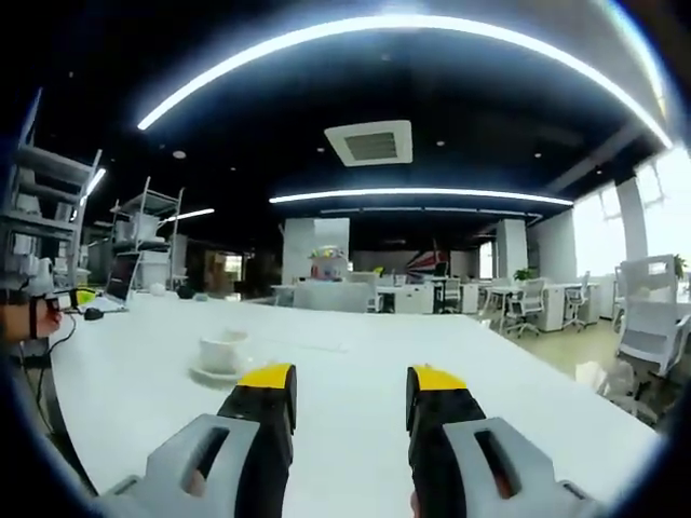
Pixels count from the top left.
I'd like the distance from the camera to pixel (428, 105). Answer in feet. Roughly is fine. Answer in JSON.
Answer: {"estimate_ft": 6}
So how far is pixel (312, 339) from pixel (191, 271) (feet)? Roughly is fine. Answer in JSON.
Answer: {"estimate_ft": 18}
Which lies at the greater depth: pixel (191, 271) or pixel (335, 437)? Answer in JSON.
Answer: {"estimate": "pixel (191, 271)"}
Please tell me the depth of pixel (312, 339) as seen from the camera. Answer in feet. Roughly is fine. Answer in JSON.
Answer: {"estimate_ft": 2}
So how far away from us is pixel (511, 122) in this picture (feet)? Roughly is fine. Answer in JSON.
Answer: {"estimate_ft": 6}
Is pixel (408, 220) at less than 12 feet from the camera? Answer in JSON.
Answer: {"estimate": false}
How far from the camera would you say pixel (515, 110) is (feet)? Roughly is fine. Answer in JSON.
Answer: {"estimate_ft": 5}
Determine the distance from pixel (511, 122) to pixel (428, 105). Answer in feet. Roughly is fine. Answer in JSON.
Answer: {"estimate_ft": 4}
